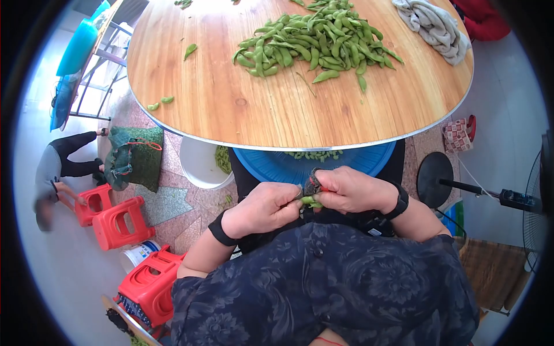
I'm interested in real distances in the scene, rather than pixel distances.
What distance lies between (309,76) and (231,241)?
29.2 cm

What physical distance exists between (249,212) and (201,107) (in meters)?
0.20

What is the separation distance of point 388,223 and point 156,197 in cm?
153.0

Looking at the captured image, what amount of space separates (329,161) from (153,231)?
1.59 metres

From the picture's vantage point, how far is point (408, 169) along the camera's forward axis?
911 millimetres

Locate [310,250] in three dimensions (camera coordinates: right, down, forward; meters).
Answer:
(0.033, 0.094, 0.204)

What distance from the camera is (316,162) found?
0.51 meters

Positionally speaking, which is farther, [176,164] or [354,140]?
[176,164]

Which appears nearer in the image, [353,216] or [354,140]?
[354,140]

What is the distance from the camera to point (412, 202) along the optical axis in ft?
0.79

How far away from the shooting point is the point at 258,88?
256 millimetres

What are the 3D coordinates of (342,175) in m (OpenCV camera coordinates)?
(0.082, 0.001, 0.239)

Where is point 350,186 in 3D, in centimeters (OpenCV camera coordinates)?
(9.1, 1.6, 23.1)

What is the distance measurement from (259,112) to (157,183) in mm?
1340

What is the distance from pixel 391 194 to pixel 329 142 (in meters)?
0.13

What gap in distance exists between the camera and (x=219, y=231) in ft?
0.85

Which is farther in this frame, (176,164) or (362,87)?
(176,164)

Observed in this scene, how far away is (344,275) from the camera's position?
0.17 meters

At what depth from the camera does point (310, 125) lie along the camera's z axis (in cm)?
25.1

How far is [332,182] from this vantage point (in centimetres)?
24.4

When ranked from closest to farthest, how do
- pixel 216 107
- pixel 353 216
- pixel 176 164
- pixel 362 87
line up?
pixel 362 87
pixel 216 107
pixel 353 216
pixel 176 164

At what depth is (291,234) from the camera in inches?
9.47

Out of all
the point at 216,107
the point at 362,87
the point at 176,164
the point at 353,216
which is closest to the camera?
the point at 362,87
